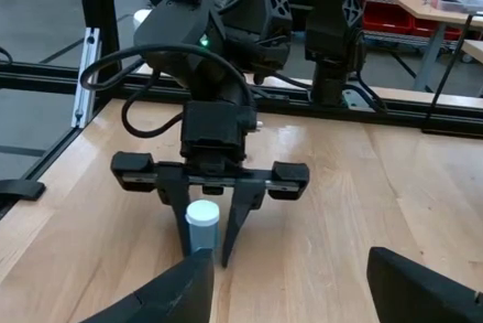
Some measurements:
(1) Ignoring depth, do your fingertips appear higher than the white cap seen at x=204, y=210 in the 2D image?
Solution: no
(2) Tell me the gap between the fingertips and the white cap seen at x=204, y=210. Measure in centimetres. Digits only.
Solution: 18.9
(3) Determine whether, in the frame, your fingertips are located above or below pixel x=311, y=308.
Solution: above
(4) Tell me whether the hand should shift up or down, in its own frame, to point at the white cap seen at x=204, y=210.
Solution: down
